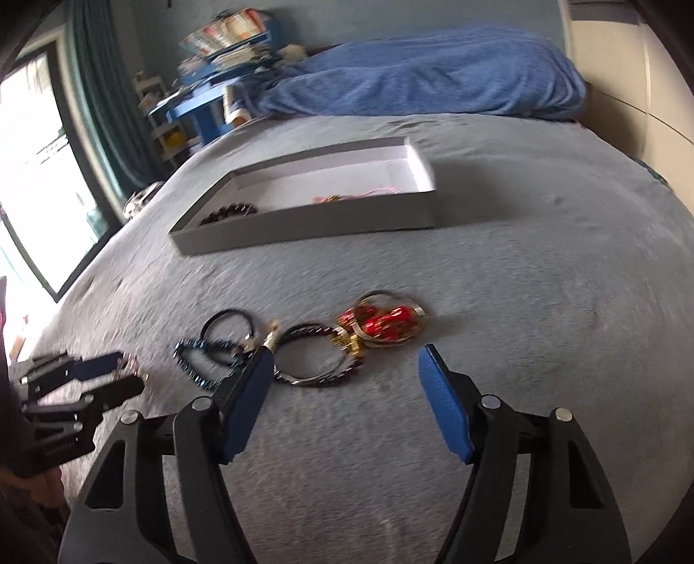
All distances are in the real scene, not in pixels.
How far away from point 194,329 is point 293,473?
0.467 feet

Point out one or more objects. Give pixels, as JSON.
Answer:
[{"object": "dark beaded bracelet", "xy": [312, 356]}]

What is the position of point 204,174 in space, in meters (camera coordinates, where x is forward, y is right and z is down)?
(0.537, -0.332, -0.264)

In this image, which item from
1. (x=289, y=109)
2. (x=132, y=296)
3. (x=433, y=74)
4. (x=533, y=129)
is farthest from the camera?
(x=289, y=109)

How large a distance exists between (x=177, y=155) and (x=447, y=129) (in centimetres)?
213.3

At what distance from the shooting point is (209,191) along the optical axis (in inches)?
13.33

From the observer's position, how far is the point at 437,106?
68.3 centimetres

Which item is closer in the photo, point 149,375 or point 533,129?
point 149,375

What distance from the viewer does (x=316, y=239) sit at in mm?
247

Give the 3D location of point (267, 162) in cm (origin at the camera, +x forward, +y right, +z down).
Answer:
(37.7, -11.9, -19.1)

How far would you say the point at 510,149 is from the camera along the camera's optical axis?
0.368 meters

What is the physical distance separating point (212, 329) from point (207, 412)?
0.139 metres

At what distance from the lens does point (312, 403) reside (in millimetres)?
136

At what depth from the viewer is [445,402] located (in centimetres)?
8.2

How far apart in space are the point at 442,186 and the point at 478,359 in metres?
0.224

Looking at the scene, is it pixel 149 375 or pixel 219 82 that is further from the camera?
pixel 219 82

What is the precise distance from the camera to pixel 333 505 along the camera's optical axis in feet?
0.305

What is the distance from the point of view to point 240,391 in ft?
0.265
